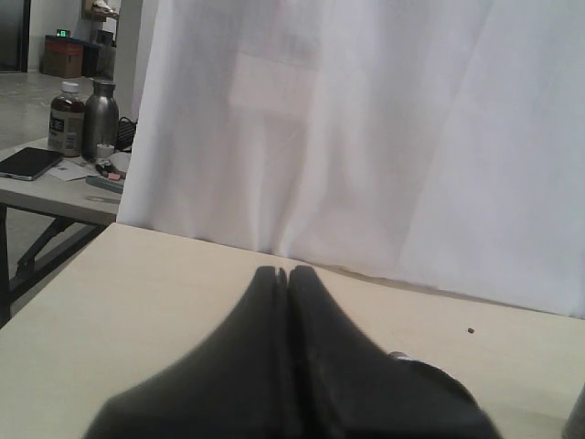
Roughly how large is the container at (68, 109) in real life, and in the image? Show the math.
True span ≈ 16.5 cm
Opposite edges: (64, 154), (70, 82)
Span in pixels = √((70 − 64)² + (154 − 82)²) = 72 px
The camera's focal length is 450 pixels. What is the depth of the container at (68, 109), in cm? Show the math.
Depth = focal length × true span ÷ span in pixels = 450 × 16.5 ÷ 72 = 103.1 cm
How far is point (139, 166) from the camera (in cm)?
69.9
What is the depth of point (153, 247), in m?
0.678
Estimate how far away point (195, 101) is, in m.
0.661
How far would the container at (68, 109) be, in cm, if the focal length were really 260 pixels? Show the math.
Depth = focal length × true span ÷ span in pixels = 260 × 16.5 ÷ 72 = 59.6 cm
